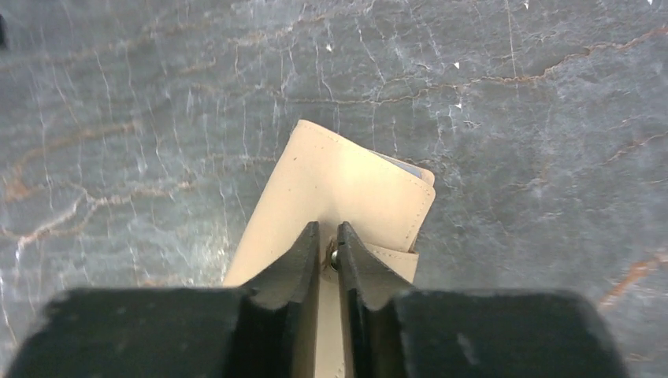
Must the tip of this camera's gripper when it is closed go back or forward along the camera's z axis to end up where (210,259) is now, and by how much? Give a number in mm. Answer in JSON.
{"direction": "forward", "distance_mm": 22}

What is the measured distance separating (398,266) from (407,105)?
8.8 centimetres

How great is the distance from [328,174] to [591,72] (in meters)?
0.163

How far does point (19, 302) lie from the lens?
6.60 inches

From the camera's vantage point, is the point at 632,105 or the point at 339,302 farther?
the point at 632,105

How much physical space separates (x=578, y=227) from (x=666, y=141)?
7.1cm

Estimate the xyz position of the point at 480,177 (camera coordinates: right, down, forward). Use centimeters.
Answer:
(7.9, -0.7, 18.0)

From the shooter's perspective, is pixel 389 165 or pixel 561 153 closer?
pixel 389 165

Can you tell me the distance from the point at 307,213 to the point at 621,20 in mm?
213

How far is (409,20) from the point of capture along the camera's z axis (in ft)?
0.636

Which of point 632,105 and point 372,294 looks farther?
point 632,105

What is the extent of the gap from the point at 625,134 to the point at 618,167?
19mm

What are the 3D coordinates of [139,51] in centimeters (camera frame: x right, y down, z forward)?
(-10.8, -7.8, 18.9)

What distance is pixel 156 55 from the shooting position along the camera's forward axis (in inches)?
7.43

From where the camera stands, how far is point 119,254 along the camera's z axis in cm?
17.2

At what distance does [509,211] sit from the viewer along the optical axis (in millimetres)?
177

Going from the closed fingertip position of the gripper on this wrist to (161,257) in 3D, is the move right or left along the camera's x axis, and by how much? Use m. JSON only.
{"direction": "left", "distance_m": 0.085}

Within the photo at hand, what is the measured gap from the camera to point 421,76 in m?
0.189

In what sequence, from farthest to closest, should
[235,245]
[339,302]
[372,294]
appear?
[235,245] → [339,302] → [372,294]

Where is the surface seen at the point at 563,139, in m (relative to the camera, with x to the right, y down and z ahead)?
(0.126, -0.027, 0.184)

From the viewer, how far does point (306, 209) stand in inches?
6.17

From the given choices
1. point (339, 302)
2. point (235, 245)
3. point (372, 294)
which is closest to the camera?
point (372, 294)

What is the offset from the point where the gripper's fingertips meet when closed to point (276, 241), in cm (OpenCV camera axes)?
(-2.4, 0.7, 0.6)

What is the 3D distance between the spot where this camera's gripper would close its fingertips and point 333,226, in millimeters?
6

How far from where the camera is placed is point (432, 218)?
0.578 ft

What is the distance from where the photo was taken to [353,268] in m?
0.093

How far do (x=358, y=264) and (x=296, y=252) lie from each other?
0.072 feet
